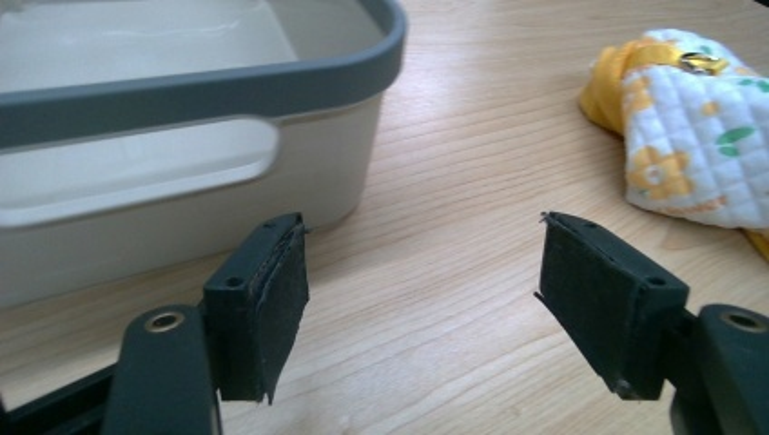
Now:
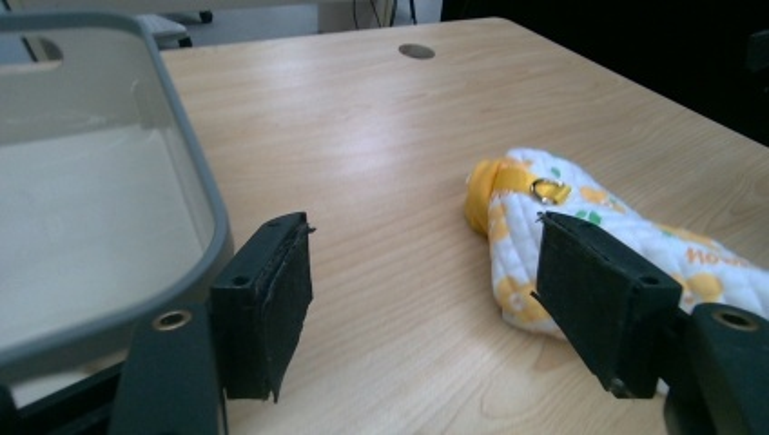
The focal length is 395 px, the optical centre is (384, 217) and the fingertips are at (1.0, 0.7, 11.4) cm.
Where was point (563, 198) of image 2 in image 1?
[721, 68]
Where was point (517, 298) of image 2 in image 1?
[655, 170]
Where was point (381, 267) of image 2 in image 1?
[497, 141]
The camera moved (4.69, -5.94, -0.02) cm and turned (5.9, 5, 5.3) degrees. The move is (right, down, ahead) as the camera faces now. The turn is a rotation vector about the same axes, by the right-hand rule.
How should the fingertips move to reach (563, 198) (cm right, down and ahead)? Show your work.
Match in image 1: (721, 68)
Lens distortion: small
Without the rotation = (721, 68) rotated by (-5.9, -5, -5.3) degrees = (644, 95)
Parallax in y = 95 - 198 = -103 px
Pixels from centre = 95 - 217 = -122 px
Depth = (focal length * move down - pixels from centre * move ahead) / parallax = (395 * (-5.94) - (-122) * (-0.02)) / (-103) = (-2346.3 - 2.44) / (-103) = -2348.74 / (-103) = 22.8 cm
Right of the camera = (x - centre x) * depth / focal length = (563 - 384) * 22.8 / 395 = 10.3 cm
Down from the camera = (y - centre y) * depth / focal length = (198 - 217) * 22.8 / 395 = -1.1 cm
From the fingertips = (right, down, depth) - fingertips = (10.3, -1.1, 22.8) - (1.0, 0.7, 11.4) = (9.3, -1.8, 11.4) cm
Between the fingers? no
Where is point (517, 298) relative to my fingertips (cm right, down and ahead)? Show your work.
Match in image 1: (655, 170)
Lens distortion: small
Without the rotation = (655, 170) rotated by (-5.9, -5, -5.3) degrees = (602, 191)
Parallax in y = 191 - 298 = -107 px
Pixels from centre = 191 - 217 = -26 px
Depth = (focal length * move down - pixels from centre * move ahead) / parallax = (395 * (-5.94) - (-26) * (-0.02)) / (-107) = (-2346.3 - 0.52) / (-107) = -2346.82 / (-107) = 21.9 cm
Right of the camera = (x - centre x) * depth / focal length = (517 - 384) * 21.9 / 395 = 7.4 cm
Down from the camera = (y - centre y) * depth / focal length = (298 - 217) * 21.9 / 395 = 4.5 cm
From the fingertips = (right, down, depth) - fingertips = (7.4, 4.5, 21.9) - (1.0, 0.7, 11.4) = (6.4, 3.8, 10.5) cm
Between the fingers? no
